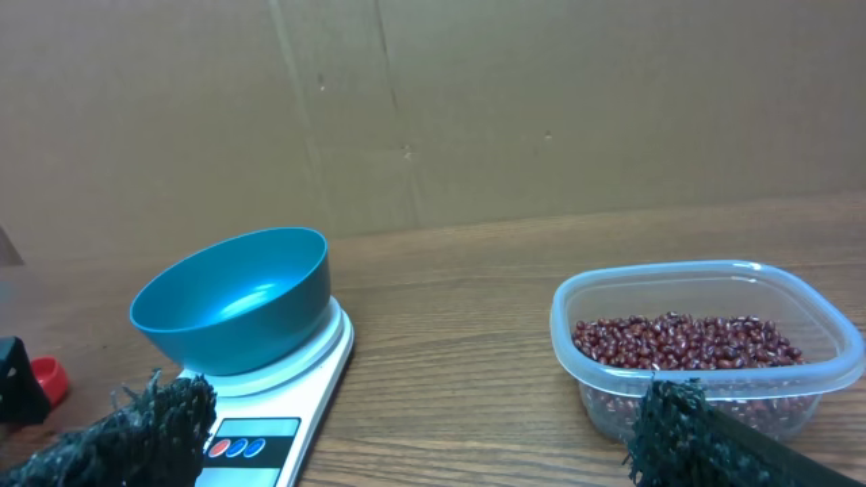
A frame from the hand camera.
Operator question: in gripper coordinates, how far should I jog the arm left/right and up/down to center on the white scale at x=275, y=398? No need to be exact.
Left by 122 millimetres; down by 184 millimetres.
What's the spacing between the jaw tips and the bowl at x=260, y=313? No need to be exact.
258 millimetres.
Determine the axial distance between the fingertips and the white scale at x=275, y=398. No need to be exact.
189 millimetres.
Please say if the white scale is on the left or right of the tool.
Left.
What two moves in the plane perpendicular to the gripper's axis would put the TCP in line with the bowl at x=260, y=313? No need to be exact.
Left by 125 millimetres; down by 110 millimetres.
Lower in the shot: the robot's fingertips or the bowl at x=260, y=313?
The robot's fingertips.
